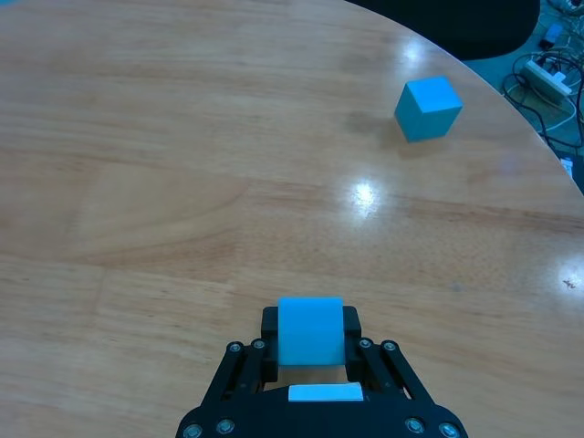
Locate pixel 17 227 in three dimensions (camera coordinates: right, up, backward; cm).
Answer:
(-17.3, -0.3, -22.8)

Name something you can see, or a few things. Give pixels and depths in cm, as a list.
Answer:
- block [310, 331]: 15.8 cm

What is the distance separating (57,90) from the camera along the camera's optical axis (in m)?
0.281

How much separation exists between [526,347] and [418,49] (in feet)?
0.816

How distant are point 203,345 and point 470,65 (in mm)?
1599

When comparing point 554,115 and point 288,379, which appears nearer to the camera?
point 288,379

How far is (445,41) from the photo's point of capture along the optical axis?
2.798 feet

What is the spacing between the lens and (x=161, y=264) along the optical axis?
219mm

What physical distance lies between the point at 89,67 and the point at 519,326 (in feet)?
1.195

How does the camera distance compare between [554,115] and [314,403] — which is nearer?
[314,403]

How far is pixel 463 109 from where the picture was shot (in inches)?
11.06

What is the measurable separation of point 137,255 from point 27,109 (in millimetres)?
160

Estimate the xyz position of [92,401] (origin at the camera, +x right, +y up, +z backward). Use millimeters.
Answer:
(-101, -93, -184)

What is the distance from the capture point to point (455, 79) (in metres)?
0.296

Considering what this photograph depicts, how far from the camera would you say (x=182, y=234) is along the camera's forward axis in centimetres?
22.8

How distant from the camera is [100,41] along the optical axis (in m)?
0.308

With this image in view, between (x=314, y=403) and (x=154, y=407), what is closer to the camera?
(x=314, y=403)

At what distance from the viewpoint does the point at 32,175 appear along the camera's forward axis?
0.806 feet
